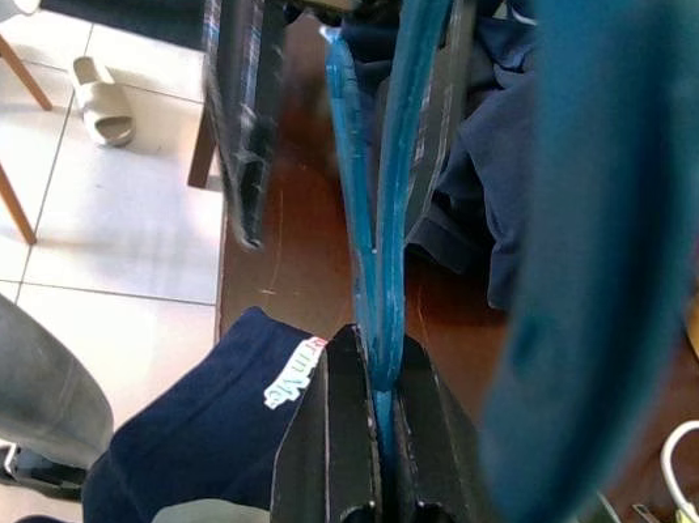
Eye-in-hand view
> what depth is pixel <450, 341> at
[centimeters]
Close to 36.5 centimeters.
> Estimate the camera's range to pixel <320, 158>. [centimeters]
41.2 centimeters from the camera.
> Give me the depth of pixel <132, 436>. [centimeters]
Close to 24.6 centimeters.
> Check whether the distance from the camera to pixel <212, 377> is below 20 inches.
yep
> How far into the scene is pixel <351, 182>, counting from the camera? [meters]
Somewhere near 0.088 meters.
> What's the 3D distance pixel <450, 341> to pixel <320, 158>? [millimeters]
Roughly 170 millimeters in a straight line.
